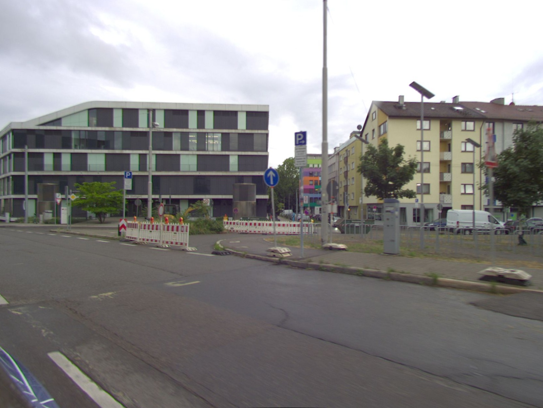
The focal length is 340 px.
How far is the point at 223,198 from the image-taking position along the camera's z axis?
55.0 metres

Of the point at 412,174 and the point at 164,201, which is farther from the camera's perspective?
the point at 164,201

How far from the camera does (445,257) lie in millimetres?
11808

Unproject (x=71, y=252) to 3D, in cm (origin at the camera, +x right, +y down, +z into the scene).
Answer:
(-1026, 243, 1795)

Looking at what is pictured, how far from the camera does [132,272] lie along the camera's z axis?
10.7 m

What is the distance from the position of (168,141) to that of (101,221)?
1790 centimetres

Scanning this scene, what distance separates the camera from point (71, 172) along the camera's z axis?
56.8m

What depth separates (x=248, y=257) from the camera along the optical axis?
41.4 ft

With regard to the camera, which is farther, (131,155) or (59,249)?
(131,155)

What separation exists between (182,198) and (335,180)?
3639 cm

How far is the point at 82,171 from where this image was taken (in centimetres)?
5714

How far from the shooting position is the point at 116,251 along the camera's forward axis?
61.6 feet

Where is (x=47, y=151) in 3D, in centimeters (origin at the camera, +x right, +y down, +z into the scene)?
(-3642, -824, 5703)

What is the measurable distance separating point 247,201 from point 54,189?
32920mm

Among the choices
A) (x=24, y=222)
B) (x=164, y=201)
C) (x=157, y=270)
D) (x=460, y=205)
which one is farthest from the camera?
(x=164, y=201)

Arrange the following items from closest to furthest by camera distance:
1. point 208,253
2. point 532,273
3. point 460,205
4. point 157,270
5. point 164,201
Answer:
point 532,273 < point 157,270 < point 208,253 < point 460,205 < point 164,201

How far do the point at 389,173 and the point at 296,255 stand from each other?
7400 millimetres

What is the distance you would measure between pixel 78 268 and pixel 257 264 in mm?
6147

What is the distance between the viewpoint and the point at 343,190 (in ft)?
228

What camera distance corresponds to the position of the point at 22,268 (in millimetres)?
12164

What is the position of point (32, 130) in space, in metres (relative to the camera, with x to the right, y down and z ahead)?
(-38.70, -11.57, 56.77)

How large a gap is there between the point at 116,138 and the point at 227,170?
1885 centimetres

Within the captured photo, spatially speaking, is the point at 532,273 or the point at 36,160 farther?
the point at 36,160
